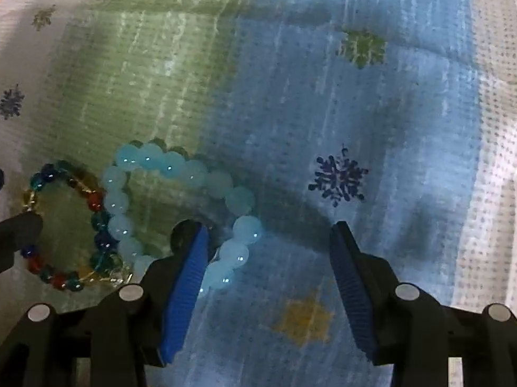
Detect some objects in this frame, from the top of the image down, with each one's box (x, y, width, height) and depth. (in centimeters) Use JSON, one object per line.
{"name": "multicolored bead bracelet", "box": [100, 142, 164, 150], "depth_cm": 12.4}
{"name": "multicolored bead bracelet", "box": [20, 160, 102, 132], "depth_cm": 12.6}

